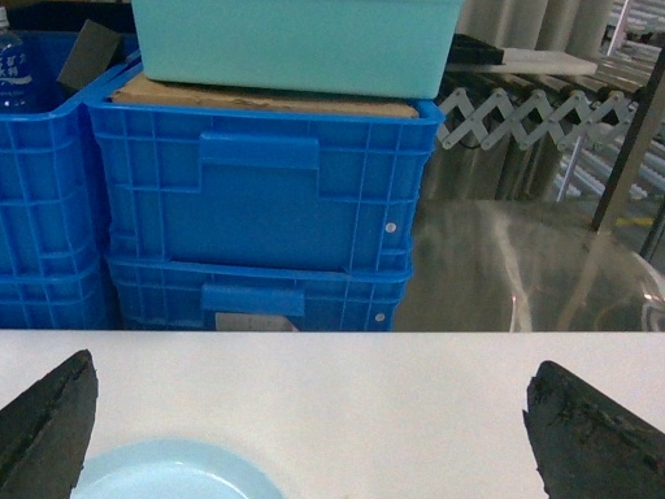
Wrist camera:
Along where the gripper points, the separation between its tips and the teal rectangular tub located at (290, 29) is 44.4 cm.
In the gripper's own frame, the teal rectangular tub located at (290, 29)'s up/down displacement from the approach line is 1.2 cm up.
